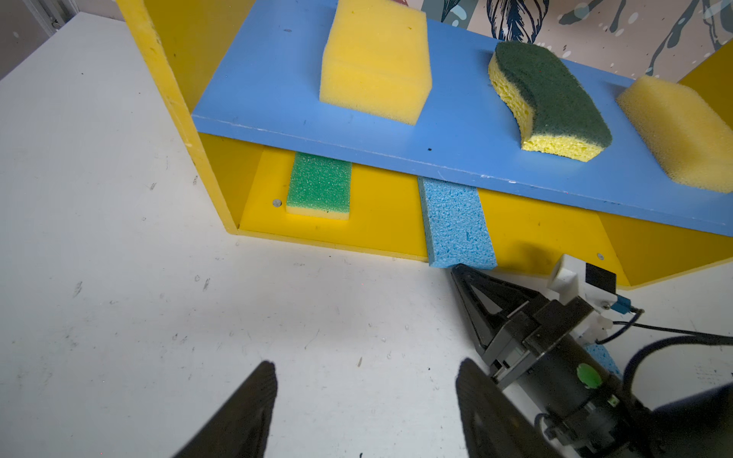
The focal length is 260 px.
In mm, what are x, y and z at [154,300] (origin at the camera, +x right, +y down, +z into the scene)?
(-186, 64, 228)

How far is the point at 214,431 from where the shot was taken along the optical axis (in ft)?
0.21

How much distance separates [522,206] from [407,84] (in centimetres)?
28.3

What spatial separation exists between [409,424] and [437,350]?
2.60 inches

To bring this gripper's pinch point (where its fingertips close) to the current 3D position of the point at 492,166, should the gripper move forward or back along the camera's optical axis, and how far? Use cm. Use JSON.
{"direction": "forward", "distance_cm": 9.0}

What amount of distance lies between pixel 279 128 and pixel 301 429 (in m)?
0.21

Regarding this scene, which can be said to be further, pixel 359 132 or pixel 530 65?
pixel 530 65

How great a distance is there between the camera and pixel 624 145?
236mm

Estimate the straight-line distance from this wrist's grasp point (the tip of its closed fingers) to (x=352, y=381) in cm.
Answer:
15.9

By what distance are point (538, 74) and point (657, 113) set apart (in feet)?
0.44

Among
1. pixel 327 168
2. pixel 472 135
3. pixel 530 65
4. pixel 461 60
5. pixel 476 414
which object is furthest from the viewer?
pixel 327 168

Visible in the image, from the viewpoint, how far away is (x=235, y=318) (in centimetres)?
23.4

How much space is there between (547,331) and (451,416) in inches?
4.53

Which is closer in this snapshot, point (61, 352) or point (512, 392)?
point (61, 352)

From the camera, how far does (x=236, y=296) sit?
24.2cm

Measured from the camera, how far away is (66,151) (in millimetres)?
274

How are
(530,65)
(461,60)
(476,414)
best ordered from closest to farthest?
1. (476,414)
2. (530,65)
3. (461,60)

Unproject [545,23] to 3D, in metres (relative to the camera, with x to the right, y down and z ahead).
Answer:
(0.300, -0.310, 0.426)

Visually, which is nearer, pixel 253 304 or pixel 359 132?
pixel 359 132

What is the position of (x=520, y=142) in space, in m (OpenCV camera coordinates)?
(0.124, -0.060, 0.205)

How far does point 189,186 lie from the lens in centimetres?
28.5

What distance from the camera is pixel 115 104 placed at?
1.033 ft

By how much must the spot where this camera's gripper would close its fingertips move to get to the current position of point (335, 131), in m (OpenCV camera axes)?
(-0.018, -0.107, 0.074)

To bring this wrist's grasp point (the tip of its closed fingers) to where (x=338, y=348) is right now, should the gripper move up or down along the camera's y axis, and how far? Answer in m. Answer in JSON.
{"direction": "down", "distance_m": 0.058}

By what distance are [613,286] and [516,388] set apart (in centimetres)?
12.8

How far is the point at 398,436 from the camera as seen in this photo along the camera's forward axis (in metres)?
0.22

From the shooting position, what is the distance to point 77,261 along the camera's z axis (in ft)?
0.75
